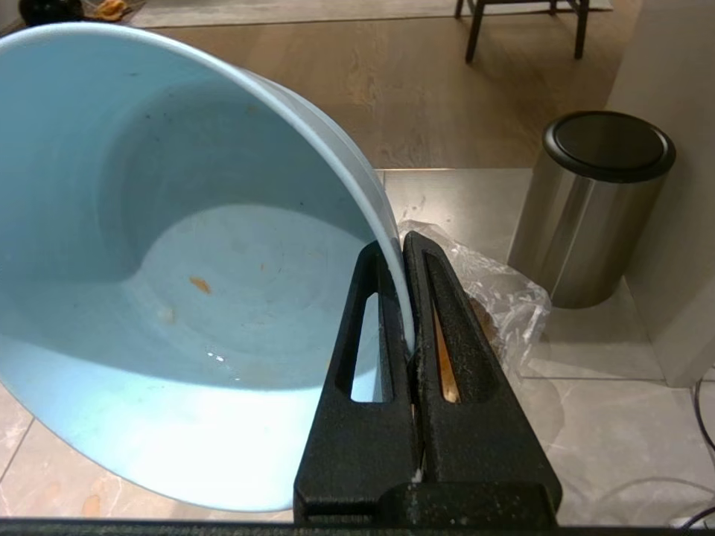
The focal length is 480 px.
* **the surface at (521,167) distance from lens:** 1.28 m
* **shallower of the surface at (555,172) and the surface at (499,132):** The surface at (555,172)
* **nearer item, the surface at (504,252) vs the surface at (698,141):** The surface at (698,141)
